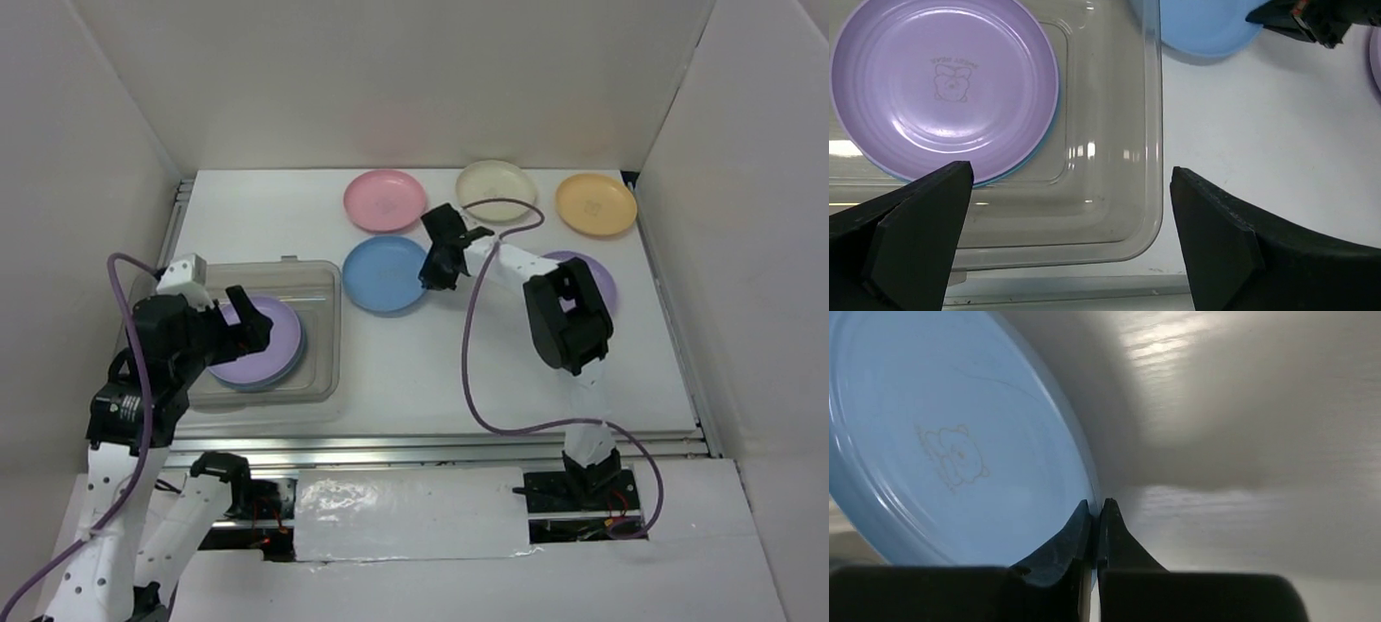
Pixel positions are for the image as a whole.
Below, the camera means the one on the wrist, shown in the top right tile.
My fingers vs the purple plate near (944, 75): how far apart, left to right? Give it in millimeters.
125 to the left
